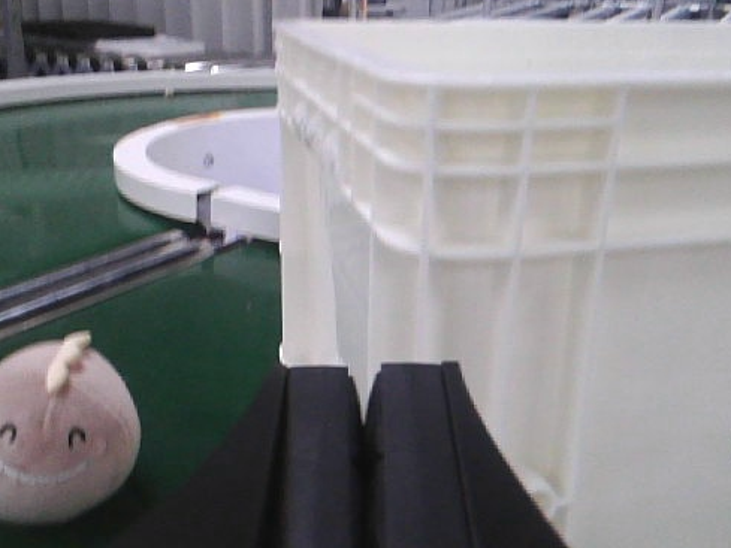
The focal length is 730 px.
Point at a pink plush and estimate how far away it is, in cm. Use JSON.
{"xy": [47, 432], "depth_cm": 33.0}
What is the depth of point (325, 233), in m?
0.40
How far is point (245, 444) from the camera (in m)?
0.09
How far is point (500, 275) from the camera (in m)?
0.23
